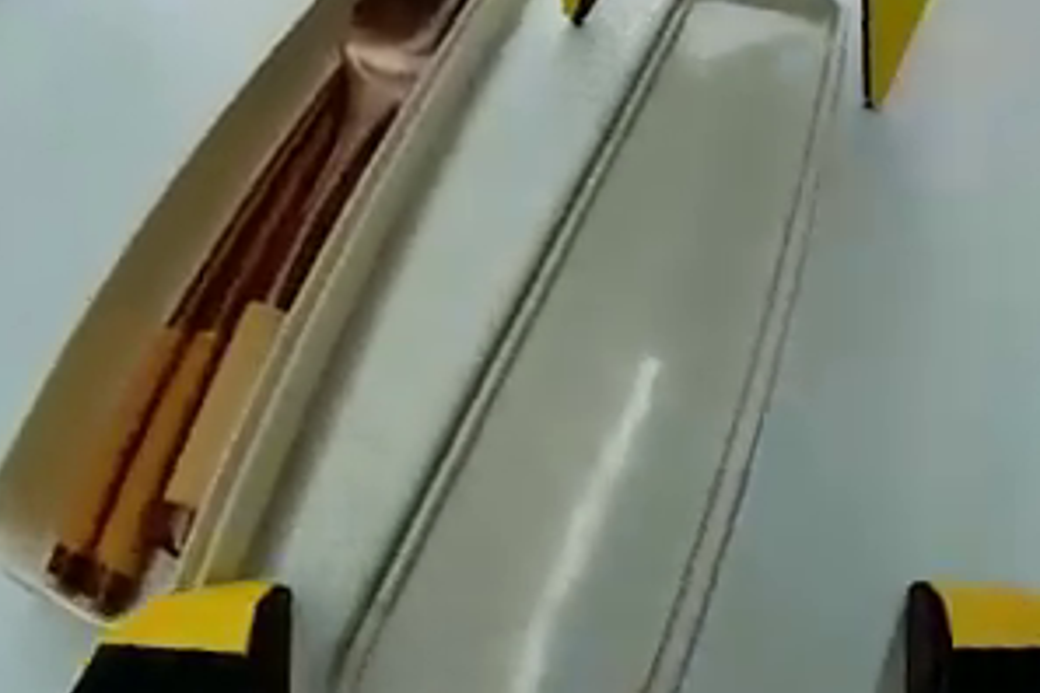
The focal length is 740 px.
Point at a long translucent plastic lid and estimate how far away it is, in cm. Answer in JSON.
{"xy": [600, 404], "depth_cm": 14.4}
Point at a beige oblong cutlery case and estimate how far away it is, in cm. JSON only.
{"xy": [127, 474], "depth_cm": 11.8}
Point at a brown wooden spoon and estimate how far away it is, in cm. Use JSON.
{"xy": [390, 36], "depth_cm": 19.1}
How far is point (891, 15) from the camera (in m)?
0.18
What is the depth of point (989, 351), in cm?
15.3
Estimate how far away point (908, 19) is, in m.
0.18
